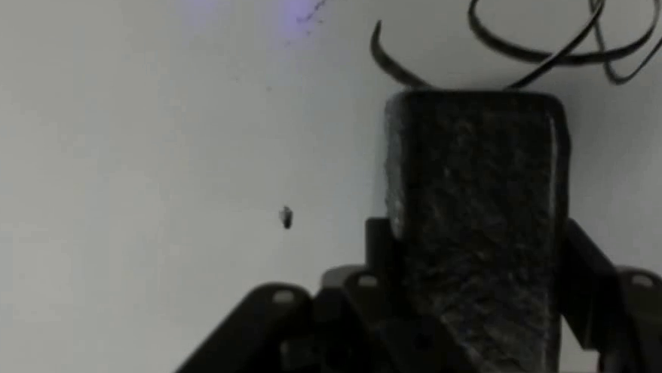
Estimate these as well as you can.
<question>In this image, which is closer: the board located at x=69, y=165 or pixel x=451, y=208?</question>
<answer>pixel x=451, y=208</answer>
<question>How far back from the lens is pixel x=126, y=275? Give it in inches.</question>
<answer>about 7.3 in</answer>
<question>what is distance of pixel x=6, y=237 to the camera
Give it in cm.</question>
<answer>about 18.3 cm</answer>
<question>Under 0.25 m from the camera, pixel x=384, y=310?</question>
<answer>yes</answer>
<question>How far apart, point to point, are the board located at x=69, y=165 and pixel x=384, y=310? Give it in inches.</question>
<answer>about 4.8 in</answer>
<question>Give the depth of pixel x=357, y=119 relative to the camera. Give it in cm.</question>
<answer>about 18.7 cm</answer>
